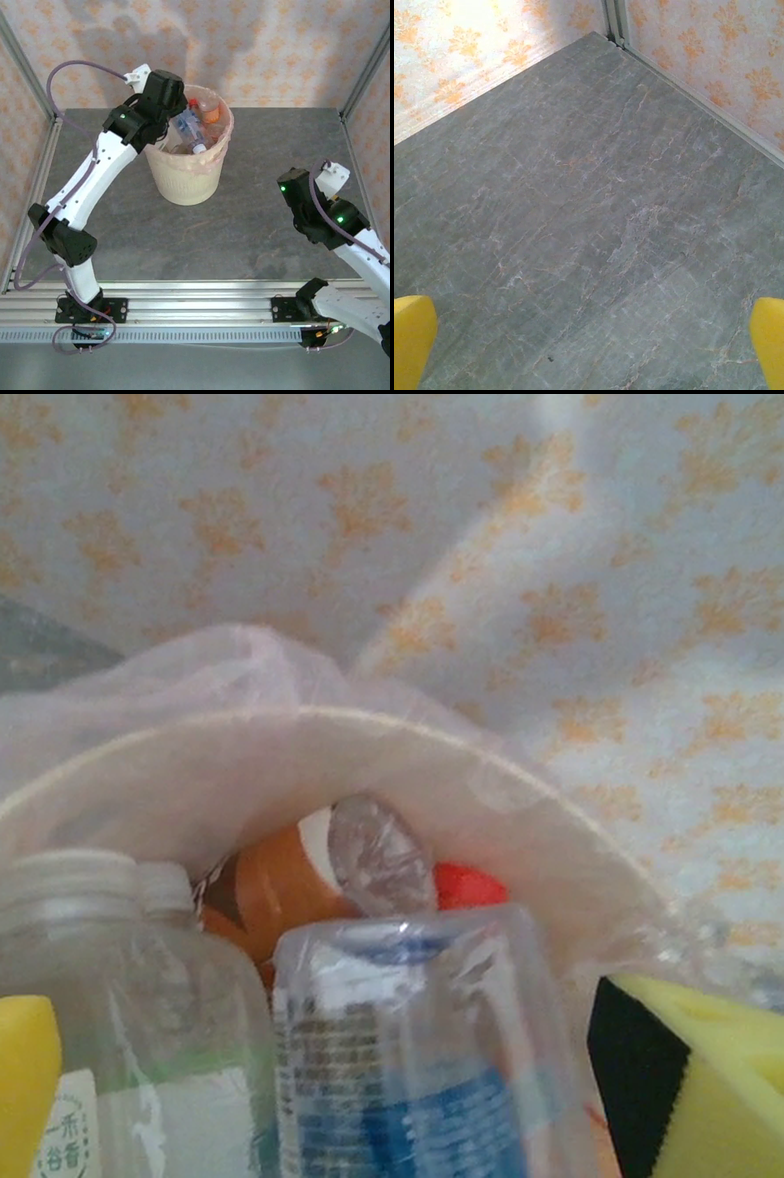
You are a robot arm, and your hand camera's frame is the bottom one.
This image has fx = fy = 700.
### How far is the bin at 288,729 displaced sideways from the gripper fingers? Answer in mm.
About 10 millimetres left.

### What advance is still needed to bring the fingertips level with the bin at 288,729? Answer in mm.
116 millimetres more.

